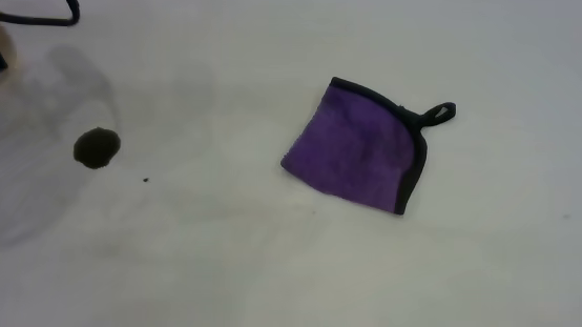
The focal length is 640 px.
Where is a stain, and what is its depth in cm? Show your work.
Location: (99, 144)
Edge pixels: (83, 164), (108, 130)
Size in pixels = √((108 − 83)² + (164 − 130)²) = 42 px
True size ≈ 4.1 cm
Depth = focal length × true size ÷ size in pixels = 640 × 4.1 ÷ 42 = 62.5 cm
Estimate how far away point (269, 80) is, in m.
0.637
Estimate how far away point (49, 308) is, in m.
0.508
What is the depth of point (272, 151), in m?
0.592
